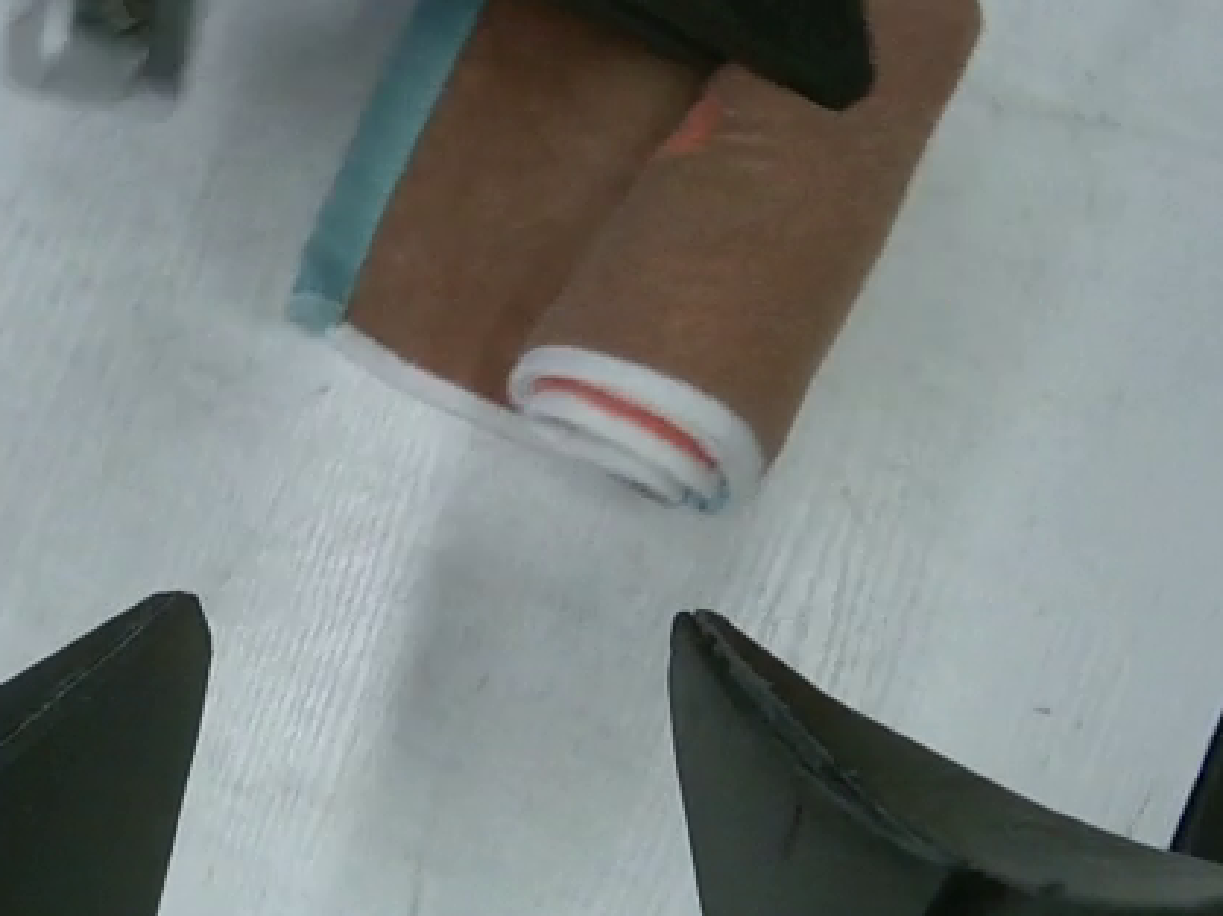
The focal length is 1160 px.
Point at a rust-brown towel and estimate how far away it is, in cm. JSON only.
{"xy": [624, 244], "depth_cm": 24.0}
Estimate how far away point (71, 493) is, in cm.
29.9
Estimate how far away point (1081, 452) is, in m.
0.286
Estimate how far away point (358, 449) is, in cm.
29.5
